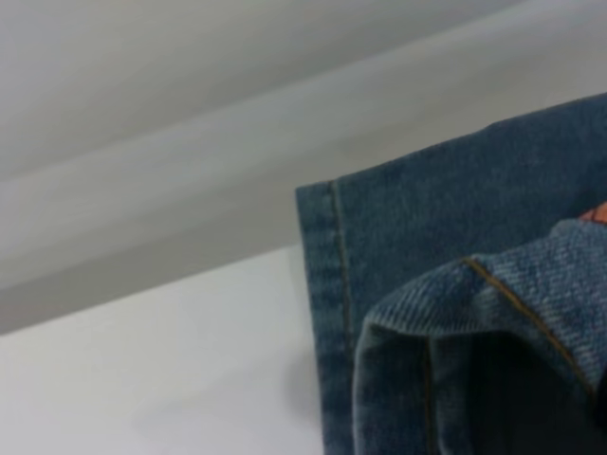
measured depth of the leg located at (398,246) (mm): 234
viewer distance to the spot at (194,79) (mm): 260
the spot at (354,27) distance to camera (mm): 254
direct distance the spot at (354,27)–the leg located at (398,246) (mm): 98
